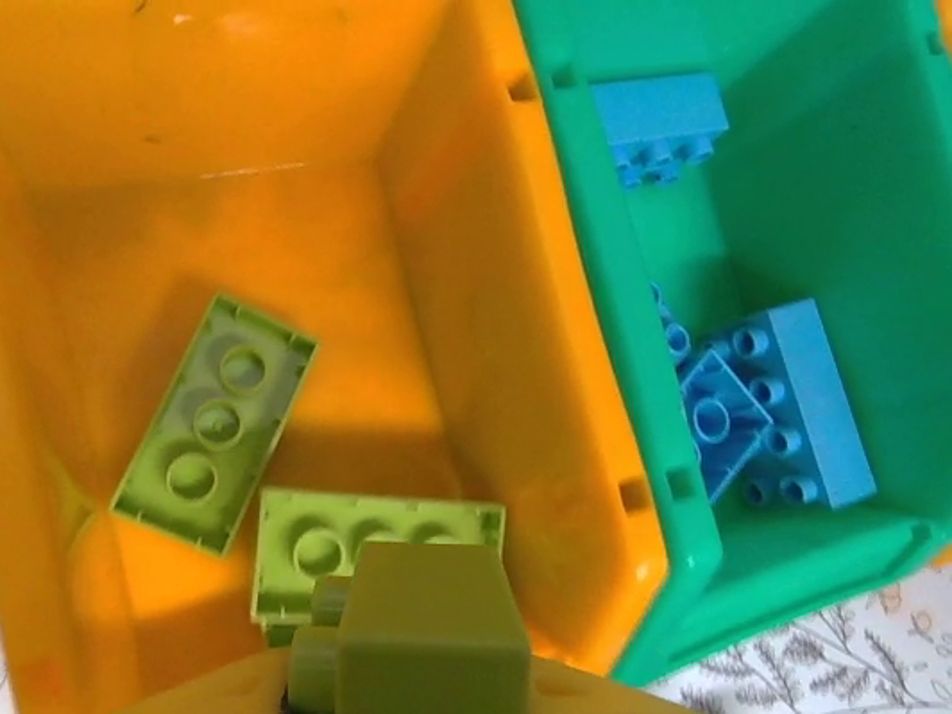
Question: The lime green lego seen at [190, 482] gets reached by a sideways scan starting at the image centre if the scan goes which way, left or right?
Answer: left

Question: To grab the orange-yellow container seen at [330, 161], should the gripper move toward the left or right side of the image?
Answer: left

